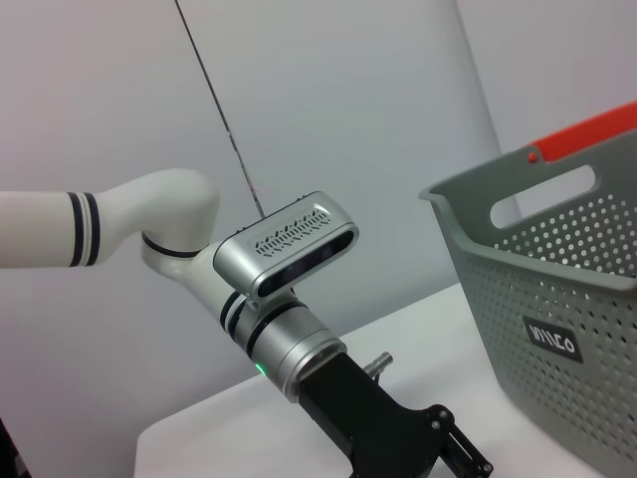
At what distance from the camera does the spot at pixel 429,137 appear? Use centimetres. 85.3 cm.
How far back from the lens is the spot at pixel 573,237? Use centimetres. About 57.0 cm from the camera.
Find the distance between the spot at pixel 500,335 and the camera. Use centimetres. About 46.2 cm.
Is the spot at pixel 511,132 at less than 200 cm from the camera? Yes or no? Yes.
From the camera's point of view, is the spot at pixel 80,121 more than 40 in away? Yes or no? No.
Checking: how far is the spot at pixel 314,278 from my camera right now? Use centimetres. About 86.3 cm from the camera.
